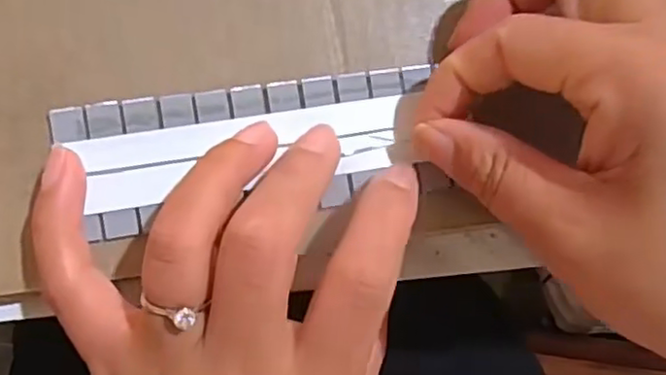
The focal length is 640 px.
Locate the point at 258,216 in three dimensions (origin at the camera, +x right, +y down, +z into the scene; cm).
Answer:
(-1.8, 0.7, 15.9)

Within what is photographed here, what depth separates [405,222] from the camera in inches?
7.07

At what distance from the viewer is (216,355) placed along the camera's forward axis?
166mm

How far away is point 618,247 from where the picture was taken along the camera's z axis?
15.0 cm

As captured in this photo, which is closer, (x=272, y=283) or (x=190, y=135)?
(x=272, y=283)

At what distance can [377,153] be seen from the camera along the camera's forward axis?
20.1cm

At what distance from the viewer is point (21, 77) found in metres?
0.191

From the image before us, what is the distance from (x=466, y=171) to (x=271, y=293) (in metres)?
0.065

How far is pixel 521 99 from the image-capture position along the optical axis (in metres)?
0.181

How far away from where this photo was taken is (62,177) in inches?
6.88

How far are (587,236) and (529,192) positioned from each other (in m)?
0.019

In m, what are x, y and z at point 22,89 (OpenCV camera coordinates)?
(-0.092, -0.029, 0.191)

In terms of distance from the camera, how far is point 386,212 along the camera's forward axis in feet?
0.584

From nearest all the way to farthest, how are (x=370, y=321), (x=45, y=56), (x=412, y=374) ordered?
(x=370, y=321)
(x=45, y=56)
(x=412, y=374)

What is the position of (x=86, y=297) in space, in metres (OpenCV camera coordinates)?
(-0.067, 0.030, 0.174)

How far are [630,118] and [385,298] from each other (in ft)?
0.245

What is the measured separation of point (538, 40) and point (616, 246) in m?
0.055

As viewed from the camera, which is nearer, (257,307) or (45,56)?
(257,307)

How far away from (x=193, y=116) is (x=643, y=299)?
0.132 metres

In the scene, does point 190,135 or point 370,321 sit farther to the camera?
point 190,135

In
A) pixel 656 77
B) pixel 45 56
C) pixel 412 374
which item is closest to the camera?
pixel 656 77

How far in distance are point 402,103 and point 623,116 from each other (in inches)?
2.82

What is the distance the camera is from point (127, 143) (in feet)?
0.621
